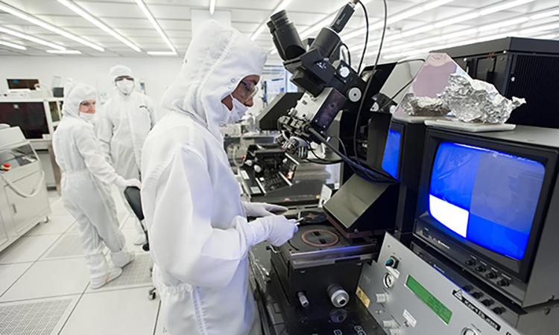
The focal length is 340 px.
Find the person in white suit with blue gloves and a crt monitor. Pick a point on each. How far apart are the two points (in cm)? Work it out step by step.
Person in white suit with blue gloves: at (89, 184), depth ≈ 263.9 cm
Crt monitor: at (393, 150), depth ≈ 112.8 cm
Offset across the image ≈ 186.0 cm
Depth offset = 263.9 - 112.8 = 151.1 cm
Distance = √(offset across the image² + depth offset²) = √(186.0² + 151.1²) = 239.6 cm
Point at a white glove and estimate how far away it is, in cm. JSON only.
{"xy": [273, 229], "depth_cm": 119.0}
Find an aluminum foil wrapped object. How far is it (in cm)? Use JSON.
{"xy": [477, 100], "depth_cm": 90.3}
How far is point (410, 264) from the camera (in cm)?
104.2
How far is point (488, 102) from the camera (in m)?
0.90
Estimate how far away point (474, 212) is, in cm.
90.1
